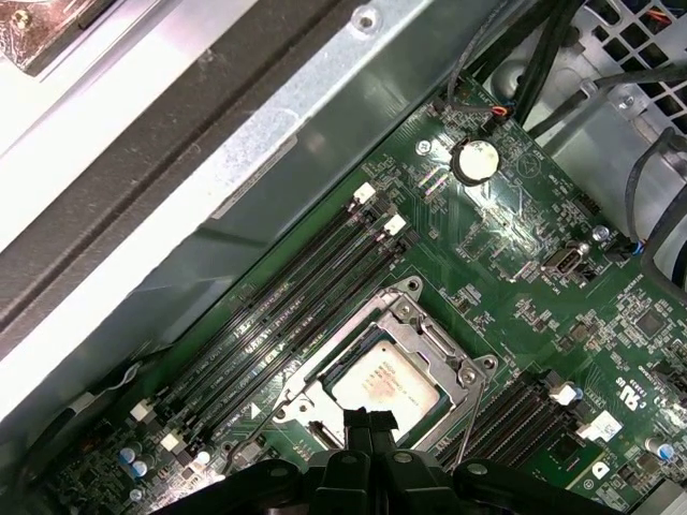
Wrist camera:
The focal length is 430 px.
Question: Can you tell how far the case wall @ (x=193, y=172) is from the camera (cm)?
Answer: 6.6 centimetres, roughly.

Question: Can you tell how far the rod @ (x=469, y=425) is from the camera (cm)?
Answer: 21.5 centimetres, roughly.

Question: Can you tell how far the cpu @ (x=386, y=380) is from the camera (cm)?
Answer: 20.8 centimetres, roughly.

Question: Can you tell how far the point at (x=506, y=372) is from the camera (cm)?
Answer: 21.6 centimetres, roughly.

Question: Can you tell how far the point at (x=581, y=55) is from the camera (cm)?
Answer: 23.2 centimetres, roughly.

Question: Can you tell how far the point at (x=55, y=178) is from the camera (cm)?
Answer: 23.5 centimetres, roughly.

